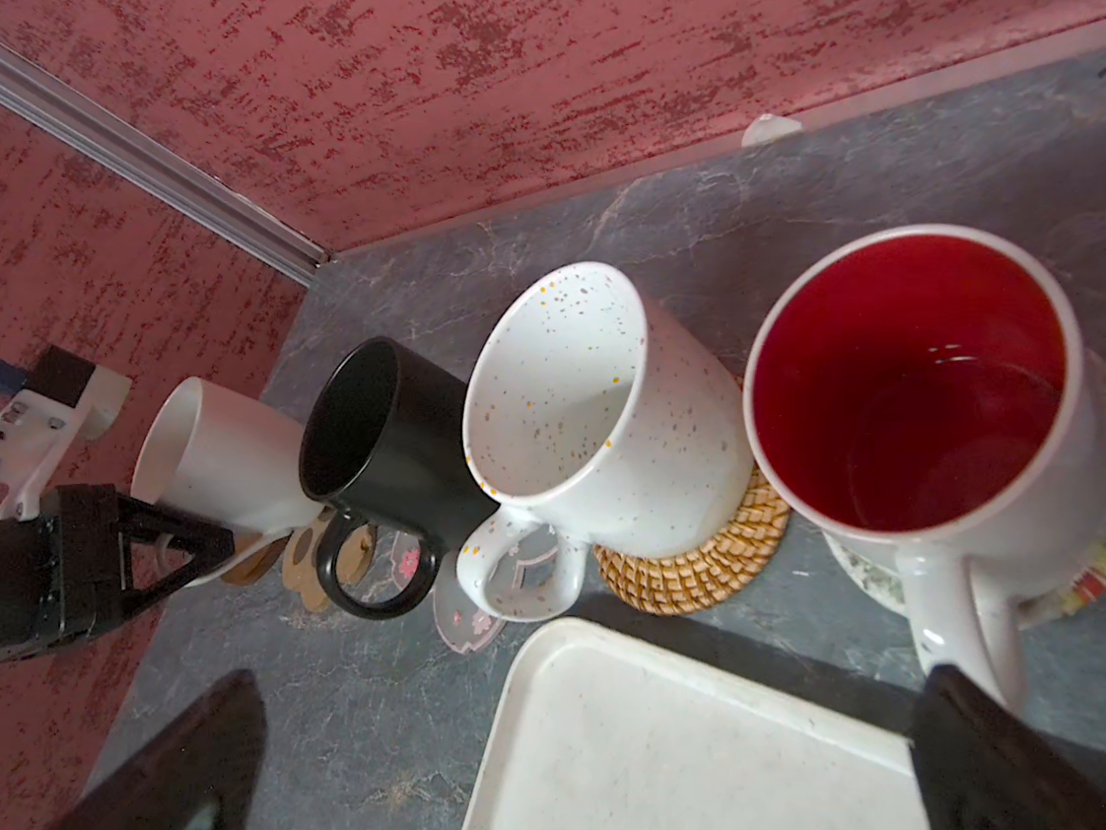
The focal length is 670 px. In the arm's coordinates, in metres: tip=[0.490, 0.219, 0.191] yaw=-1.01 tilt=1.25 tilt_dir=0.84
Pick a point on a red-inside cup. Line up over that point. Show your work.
Red-inside cup: at (916, 356)
Where the gripper would land: (942, 810)
Offset right in the picture: about 0.041 m (as if seen from straight overhead; perspective puts the point's pixel left of the landing spot)
Offset up in the picture: about 0.124 m
Picture right, in the arm's axes = (cos(yaw), sin(yaw)) = (cos(-1.01), sin(-1.01)) = (0.532, -0.847)
Picture up, in the arm's axes = (-sin(yaw), cos(yaw)) = (0.847, 0.532)
Move = offset right * picture right + offset up * picture up = 0.041 * (0.532, -0.847) + 0.124 * (0.847, 0.532) = (0.127, 0.031) m
New position = tip + move = (0.490, 0.219) + (0.127, 0.031) = (0.617, 0.250) m
Length of the move = sqrt(0.127^2 + 0.031^2) = 0.131 m
Already lined up (within 0.02 m)? 0.131 >= 0.02, so no
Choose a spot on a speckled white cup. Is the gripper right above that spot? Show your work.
Speckled white cup: at (620, 450)
Where the gripper would land: (942, 810)
Offset right in the picture: about -0.040 m
Offset up in the picture: about 0.087 m
Picture right, in the arm's axes = (cos(yaw), sin(yaw)) = (cos(-1.01), sin(-1.01)) = (0.532, -0.847)
Picture up, in the arm's axes = (-sin(yaw), cos(yaw)) = (0.847, 0.532)
Move = offset right * picture right + offset up * picture up = -0.040 * (0.532, -0.847) + 0.087 * (0.847, 0.532) = (0.052, 0.080) m
New position = tip + move = (0.490, 0.219) + (0.052, 0.080) = (0.542, 0.299) m
Length of the move = sqrt(0.052^2 + 0.080^2) = 0.095 m
Lined up (within 0.02 m)? 0.095 >= 0.02, so no
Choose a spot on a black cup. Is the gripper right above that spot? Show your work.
Black cup: at (383, 442)
Where the gripper would land: (942, 810)
Offset right in the picture: about -0.166 m
Offset up in the picture: about 0.135 m
Picture right, in the arm's axes = (cos(yaw), sin(yaw)) = (cos(-1.01), sin(-1.01)) = (0.532, -0.847)
Picture up, in the arm's axes = (-sin(yaw), cos(yaw)) = (0.847, 0.532)
Move = offset right * picture right + offset up * picture up = -0.166 * (0.532, -0.847) + 0.135 * (0.847, 0.532) = (0.026, 0.212) m
New position = tip + move = (0.490, 0.219) + (0.026, 0.212) = (0.516, 0.431) m
Length of the move = sqrt(0.026^2 + 0.212^2) = 0.214 m
Lined up (within 0.02 m)? 0.214 >= 0.02, so no
